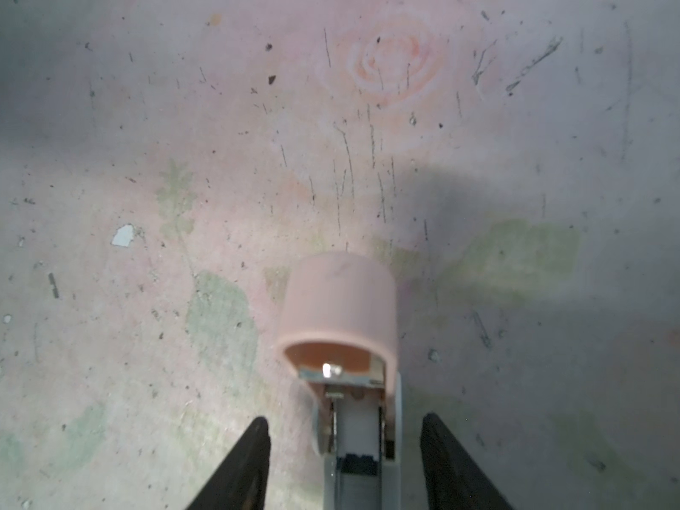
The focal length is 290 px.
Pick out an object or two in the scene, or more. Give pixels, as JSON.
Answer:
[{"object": "pink stapler", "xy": [339, 304]}]

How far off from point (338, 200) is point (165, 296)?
86 mm

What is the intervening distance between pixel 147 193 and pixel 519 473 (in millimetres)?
185

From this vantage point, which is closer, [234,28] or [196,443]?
[196,443]

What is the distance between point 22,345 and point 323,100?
0.179 m

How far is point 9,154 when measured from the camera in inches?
6.05

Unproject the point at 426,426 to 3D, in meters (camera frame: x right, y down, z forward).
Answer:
(0.026, 0.049, 0.086)

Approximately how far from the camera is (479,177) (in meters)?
0.111

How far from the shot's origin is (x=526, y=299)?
0.103 metres

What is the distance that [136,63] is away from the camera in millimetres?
147

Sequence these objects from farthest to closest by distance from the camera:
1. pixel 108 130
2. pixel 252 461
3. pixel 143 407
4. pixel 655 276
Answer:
1. pixel 108 130
2. pixel 143 407
3. pixel 655 276
4. pixel 252 461

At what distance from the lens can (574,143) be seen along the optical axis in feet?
0.351

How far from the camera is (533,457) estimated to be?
96mm

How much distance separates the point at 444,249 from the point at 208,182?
0.106 m

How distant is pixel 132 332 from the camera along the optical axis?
0.128 metres

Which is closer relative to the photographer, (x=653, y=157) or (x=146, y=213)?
(x=653, y=157)

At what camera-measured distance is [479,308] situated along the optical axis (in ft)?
0.345

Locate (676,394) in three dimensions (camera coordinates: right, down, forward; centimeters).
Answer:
(11.1, 4.3, 9.1)
